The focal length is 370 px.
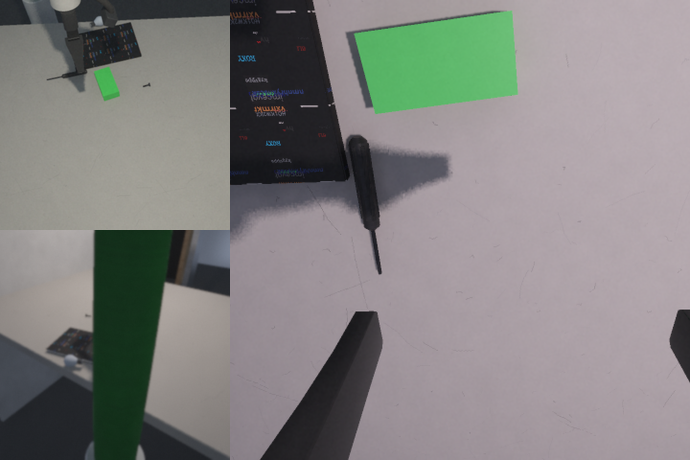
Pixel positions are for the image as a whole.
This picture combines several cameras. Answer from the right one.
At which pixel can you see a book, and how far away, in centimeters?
[252,95], 23.6 centimeters

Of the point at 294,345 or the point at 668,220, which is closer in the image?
the point at 668,220

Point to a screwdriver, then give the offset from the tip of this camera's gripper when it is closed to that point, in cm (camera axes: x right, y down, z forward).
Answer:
(365, 188), offset (-8.5, -5.7, 15.8)

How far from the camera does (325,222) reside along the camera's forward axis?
11.46 inches

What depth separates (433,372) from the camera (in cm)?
37.7

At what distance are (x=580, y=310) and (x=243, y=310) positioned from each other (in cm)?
30.3

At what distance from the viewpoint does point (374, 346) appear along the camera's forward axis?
0.10 m

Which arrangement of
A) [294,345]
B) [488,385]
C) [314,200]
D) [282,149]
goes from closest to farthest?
[282,149] < [314,200] < [294,345] < [488,385]

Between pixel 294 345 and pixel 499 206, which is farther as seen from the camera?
pixel 294 345

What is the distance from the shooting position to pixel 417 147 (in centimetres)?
25.9

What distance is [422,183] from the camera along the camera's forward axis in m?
0.27

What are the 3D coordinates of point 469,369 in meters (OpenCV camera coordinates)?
(0.010, 0.142, 0.374)

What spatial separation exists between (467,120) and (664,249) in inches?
7.69

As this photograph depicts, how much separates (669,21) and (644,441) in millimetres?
455

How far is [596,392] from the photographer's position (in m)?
0.39

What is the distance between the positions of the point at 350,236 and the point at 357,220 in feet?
0.05

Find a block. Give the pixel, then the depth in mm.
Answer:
(440,62), 210 mm

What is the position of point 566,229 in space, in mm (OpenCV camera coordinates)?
(85, 0, 290)

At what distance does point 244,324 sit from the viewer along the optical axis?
1.135ft

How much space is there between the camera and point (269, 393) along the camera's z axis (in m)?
0.40
